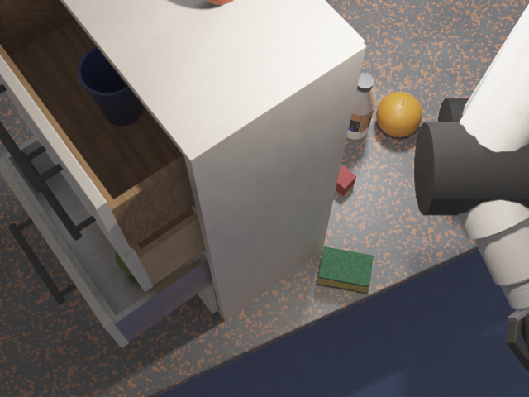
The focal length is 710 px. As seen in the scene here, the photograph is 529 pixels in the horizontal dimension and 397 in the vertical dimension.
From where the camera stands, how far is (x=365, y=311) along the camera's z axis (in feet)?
6.117

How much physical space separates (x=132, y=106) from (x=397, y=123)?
0.617m

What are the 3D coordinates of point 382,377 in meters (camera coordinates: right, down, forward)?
(0.298, 0.452, 1.795)

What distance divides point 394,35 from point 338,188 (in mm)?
369

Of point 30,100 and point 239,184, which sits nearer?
point 30,100

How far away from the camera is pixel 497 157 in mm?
765

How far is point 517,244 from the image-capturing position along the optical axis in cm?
78.8

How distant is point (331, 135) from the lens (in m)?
0.833

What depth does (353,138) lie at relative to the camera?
1.312 m

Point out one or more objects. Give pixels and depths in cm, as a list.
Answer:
- cup (107, 81): 82.1 cm
- sponge (345, 269): 118.9 cm

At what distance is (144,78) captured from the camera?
689 mm

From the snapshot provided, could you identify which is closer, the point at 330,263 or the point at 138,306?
the point at 138,306

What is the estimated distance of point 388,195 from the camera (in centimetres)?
128.5

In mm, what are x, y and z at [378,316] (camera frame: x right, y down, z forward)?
(300, 308, 1859)

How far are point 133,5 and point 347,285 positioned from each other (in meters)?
0.644

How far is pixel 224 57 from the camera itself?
699 mm

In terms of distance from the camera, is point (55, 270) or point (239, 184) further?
point (55, 270)

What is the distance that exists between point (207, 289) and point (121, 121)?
346mm
